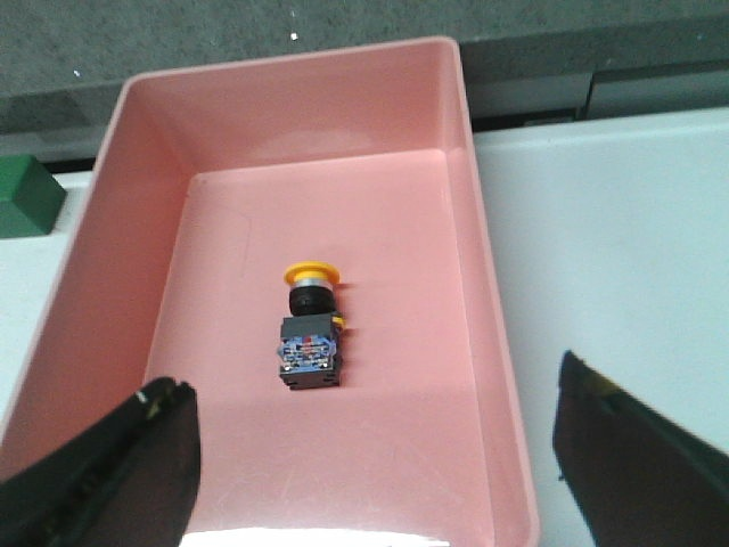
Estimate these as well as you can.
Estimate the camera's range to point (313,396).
Somewhere near 35.7 centimeters.

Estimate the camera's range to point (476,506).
Somewhere near 30.8 centimeters.

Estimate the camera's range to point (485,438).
Somewhere near 31.6 centimeters.

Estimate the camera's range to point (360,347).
Somewhere near 37.2 centimeters.

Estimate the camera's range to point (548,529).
Somewhere near 30.1 centimeters.

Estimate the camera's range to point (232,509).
Somewhere near 32.6 centimeters.

